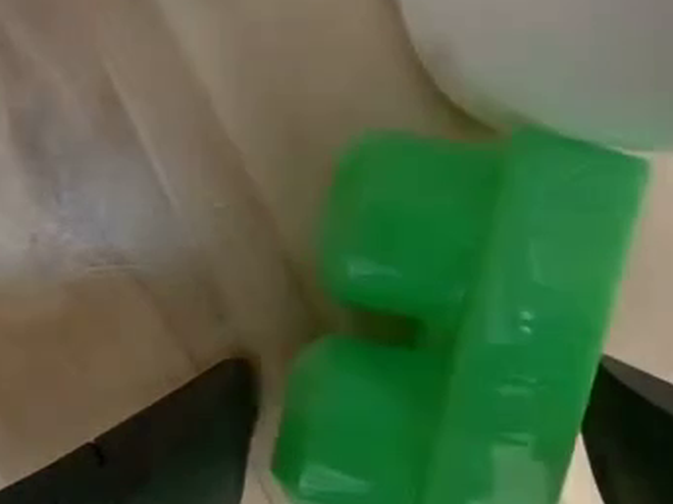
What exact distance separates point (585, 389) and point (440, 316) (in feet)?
0.076

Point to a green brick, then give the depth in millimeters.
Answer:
(460,355), 89 millimeters

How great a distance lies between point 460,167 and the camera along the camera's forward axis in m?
0.092

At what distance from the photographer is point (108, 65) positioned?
104 mm

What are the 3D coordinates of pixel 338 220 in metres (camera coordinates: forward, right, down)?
(0.096, 0.000, -0.005)

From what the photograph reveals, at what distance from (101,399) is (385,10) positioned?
0.268ft

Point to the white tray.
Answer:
[626, 34]

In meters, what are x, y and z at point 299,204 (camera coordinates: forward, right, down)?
(0.111, -0.006, -0.008)

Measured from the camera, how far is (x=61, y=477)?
6.7cm

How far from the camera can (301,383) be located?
9.9cm

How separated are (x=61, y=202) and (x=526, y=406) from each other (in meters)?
0.079

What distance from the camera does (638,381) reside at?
90mm

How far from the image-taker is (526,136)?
0.085 meters

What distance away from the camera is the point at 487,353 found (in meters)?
0.088

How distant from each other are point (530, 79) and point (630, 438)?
51 millimetres

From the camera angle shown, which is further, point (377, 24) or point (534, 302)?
point (377, 24)

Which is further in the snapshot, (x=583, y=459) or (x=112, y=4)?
(x=583, y=459)

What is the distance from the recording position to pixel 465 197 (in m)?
0.091

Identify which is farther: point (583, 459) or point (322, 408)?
point (583, 459)
